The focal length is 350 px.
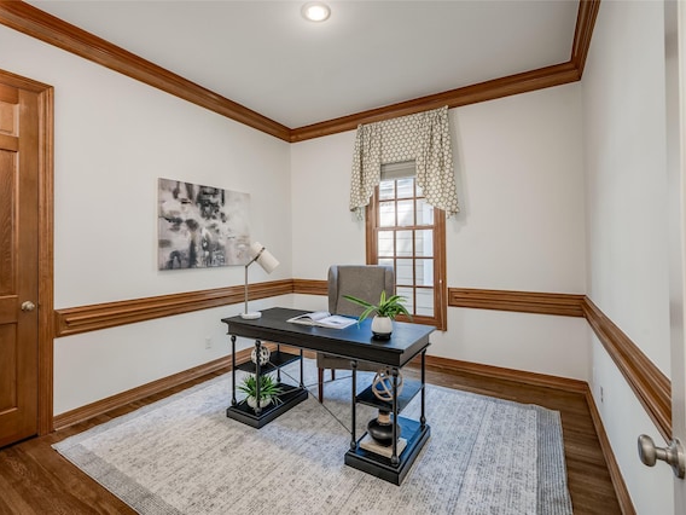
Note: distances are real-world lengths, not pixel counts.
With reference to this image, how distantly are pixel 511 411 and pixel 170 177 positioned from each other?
11.2 ft

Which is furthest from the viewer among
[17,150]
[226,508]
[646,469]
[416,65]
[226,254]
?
[226,254]

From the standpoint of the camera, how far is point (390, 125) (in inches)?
150

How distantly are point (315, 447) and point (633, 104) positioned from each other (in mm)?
2371

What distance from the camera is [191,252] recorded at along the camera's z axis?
329 cm

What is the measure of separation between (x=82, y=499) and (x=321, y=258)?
123 inches

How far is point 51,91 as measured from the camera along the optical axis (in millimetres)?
2372

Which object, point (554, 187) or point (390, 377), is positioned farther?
point (554, 187)

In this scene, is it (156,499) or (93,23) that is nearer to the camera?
(156,499)

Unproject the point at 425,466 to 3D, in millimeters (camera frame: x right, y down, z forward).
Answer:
(469, 1183, 1996)

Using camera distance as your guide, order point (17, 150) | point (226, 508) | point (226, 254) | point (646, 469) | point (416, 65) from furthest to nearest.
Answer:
point (226, 254)
point (416, 65)
point (17, 150)
point (226, 508)
point (646, 469)

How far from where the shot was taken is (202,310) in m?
3.43

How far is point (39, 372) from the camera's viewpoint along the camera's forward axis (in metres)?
2.34

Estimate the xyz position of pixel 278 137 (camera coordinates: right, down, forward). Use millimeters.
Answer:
(-816, -1516, 4412)

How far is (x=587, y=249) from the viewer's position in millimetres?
2833

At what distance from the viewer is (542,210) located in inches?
124

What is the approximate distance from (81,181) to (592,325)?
12.5ft

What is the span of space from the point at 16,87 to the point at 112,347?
1.88 metres

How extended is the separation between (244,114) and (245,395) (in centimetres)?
289

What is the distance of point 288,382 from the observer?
129 inches

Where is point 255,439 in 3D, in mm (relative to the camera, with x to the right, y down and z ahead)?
(-570, 1179, 2274)

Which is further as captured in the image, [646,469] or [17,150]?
[17,150]

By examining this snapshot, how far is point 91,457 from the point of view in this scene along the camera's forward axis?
2072mm
